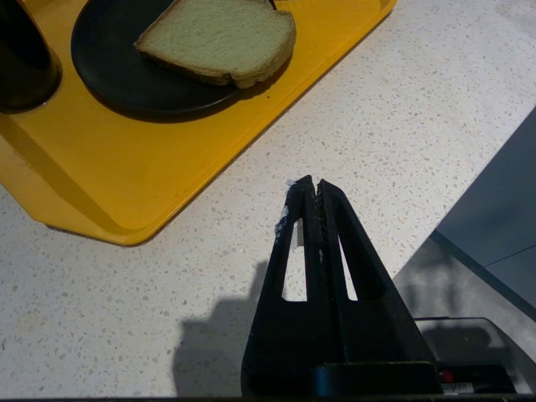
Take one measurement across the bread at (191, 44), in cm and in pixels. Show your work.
True size: about 15.1 cm
Endpoints: (134, 44), (293, 44)
Size in pixels = 293 - 134 = 159 px
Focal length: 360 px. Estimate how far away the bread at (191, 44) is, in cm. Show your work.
Depth = focal length * true size / size in pixels = 360 * 15.1 / 159 = 34.2 cm
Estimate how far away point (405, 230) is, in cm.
30.0
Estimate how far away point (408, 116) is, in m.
0.34
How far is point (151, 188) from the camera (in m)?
0.32
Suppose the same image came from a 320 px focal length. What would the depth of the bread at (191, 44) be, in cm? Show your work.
Depth = focal length * true size / size in pixels = 320 * 15.1 / 159 = 30.4 cm
